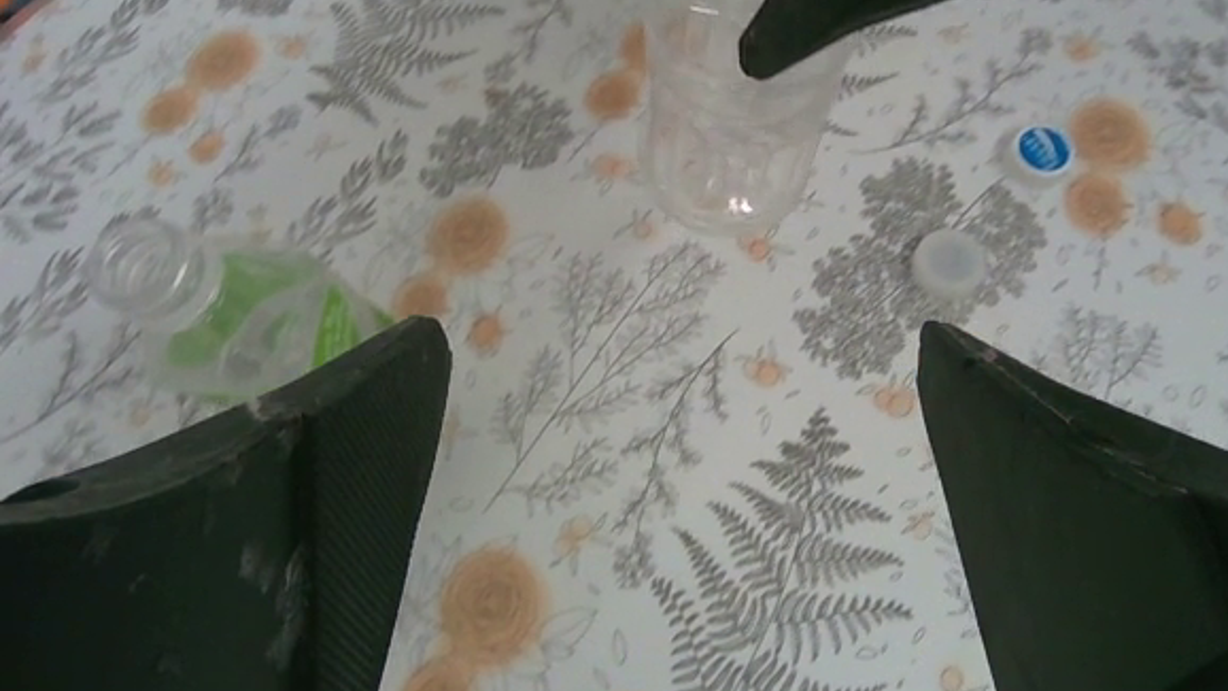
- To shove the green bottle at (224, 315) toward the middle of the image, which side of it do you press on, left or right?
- left
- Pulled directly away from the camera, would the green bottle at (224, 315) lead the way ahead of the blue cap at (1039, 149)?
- no
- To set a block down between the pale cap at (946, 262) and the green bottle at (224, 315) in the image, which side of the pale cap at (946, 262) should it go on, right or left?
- left
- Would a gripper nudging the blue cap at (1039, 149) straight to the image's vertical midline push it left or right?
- left
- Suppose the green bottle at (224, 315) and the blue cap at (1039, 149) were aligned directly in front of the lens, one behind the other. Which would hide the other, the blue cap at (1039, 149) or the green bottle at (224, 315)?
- the green bottle
